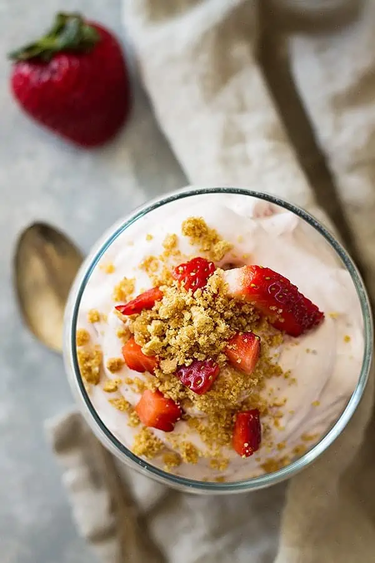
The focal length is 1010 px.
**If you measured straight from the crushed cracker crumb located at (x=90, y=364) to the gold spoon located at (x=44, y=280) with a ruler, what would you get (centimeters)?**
The distance is about 6.7cm.

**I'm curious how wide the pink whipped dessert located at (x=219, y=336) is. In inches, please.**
Around 3.1in across.

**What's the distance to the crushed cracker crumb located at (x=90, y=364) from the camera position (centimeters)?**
Close to 28.0cm.

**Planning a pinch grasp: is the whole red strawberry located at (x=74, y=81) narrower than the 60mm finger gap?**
Yes.

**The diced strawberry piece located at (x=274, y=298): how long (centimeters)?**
That's around 2.7cm.

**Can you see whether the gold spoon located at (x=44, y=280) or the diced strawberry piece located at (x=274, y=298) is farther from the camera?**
The gold spoon sits farther back.

